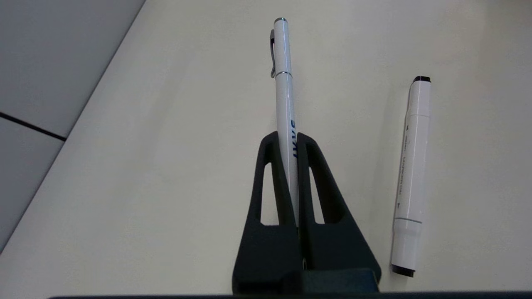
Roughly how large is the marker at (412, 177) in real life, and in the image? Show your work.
True size ~ 15.0 cm
Endpoints: (402, 274), (424, 76)
Size in the image = sqrt((424 - 402)**2 + (274 - 76)**2) = 199 px
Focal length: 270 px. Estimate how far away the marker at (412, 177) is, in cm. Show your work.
Distance = focal length * true size / size in the image = 270 * 15.0 / 199 = 20.4 cm
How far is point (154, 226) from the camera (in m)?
0.210
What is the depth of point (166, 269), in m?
0.200
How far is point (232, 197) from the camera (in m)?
0.211
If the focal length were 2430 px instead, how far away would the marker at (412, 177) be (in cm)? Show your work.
Distance = focal length * true size / size in the image = 2430 * 15.0 / 199 = 183.2 cm
